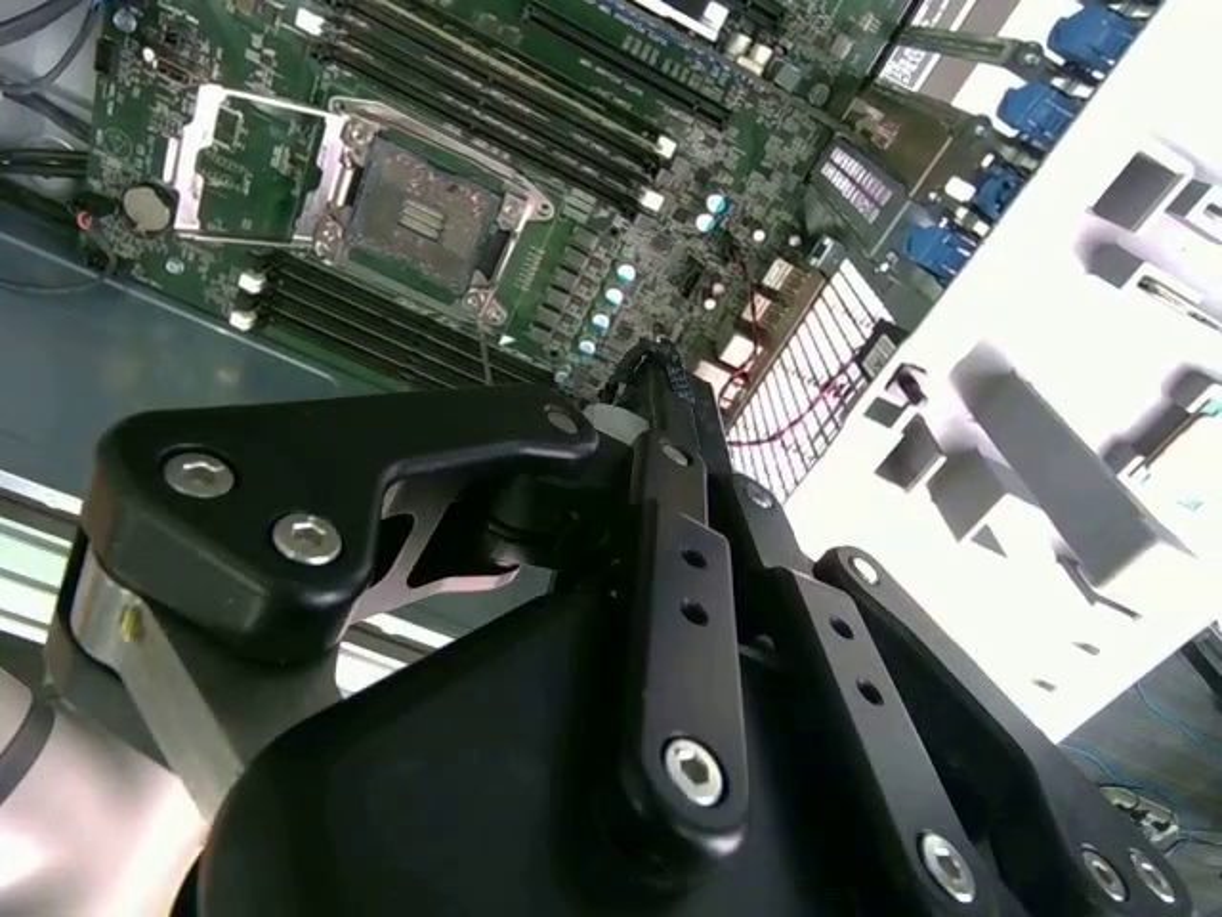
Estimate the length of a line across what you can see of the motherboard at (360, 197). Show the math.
Actual size: about 31.7 cm
Edges: (98, 197), (804, 197)
Apparent size = 804 - 98 = 706 px
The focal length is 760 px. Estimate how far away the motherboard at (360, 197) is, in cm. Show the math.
Distance = focal length * actual size / apparent size = 760 * 31.7 / 706 = 34.1 cm
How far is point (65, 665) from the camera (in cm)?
8.2
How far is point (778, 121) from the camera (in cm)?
31.3
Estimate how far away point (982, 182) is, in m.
0.213
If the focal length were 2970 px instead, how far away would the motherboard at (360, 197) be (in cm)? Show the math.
Distance = focal length * actual size / apparent size = 2970 * 31.7 / 706 = 133.4 cm
